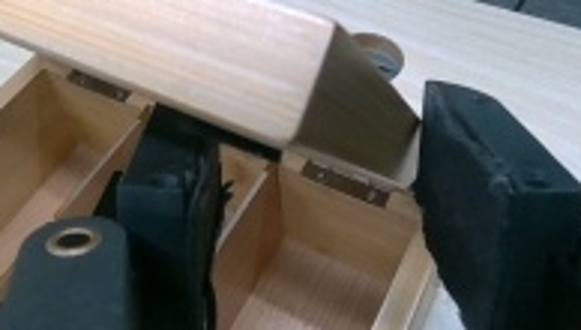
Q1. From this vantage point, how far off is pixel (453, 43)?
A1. About 0.430 meters

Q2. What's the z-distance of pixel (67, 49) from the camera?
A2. About 0.077 meters

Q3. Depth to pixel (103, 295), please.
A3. About 0.061 meters

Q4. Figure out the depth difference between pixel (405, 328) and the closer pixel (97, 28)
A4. About 0.163 meters

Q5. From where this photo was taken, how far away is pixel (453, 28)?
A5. About 0.437 meters

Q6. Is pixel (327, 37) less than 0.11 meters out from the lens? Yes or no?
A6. Yes

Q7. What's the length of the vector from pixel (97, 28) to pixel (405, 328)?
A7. About 0.190 meters

